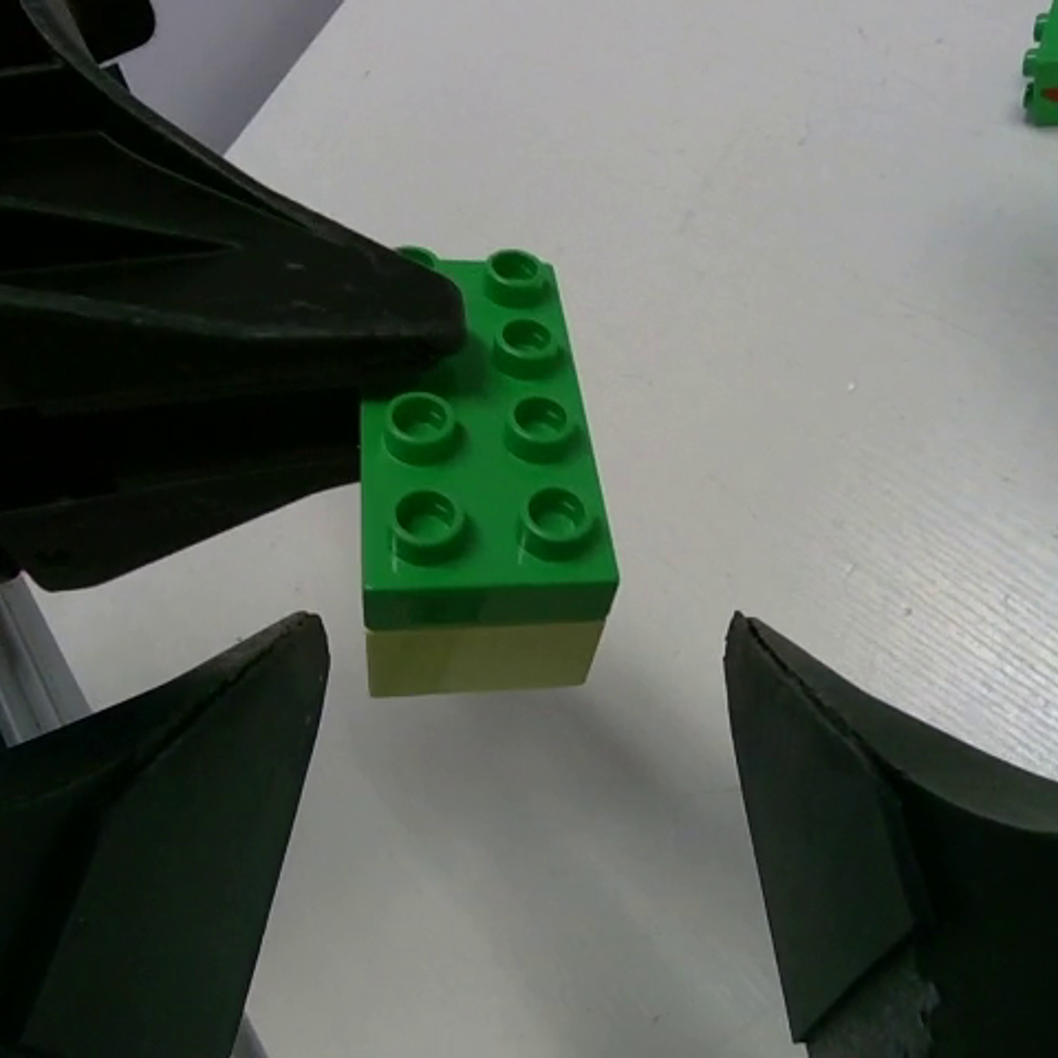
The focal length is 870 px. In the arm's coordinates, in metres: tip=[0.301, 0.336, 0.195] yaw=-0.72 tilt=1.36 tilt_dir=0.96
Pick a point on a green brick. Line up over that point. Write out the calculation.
Green brick: at (483, 497)
Spot straight below the gripper: (524, 638)
Gap right in the picture ≈ 0.016 m (as if seen from straight overhead; perspective puts the point's pixel left of the landing spot)
Gap up in the picture ≈ 0.005 m
Picture right, in the arm's axes = (cos(yaw), sin(yaw)) = (cos(-0.72), sin(-0.72)) = (0.752, -0.659)
Picture up, in the arm's axes = (-sin(yaw), cos(yaw)) = (0.659, 0.752)
Move = gap right × picture right + gap up × picture up = 0.016 × (0.752, -0.659) + 0.005 × (0.659, 0.752) = (0.015, -0.007) m
Goal = tip + move = (0.301, 0.336) + (0.015, -0.007) = (0.316, 0.329) m
Length of the move = √(0.015² + (-0.007)²) = 0.017 m
Lined up to begin with (within 0.02 m)? 0.017 < 0.02, so yes
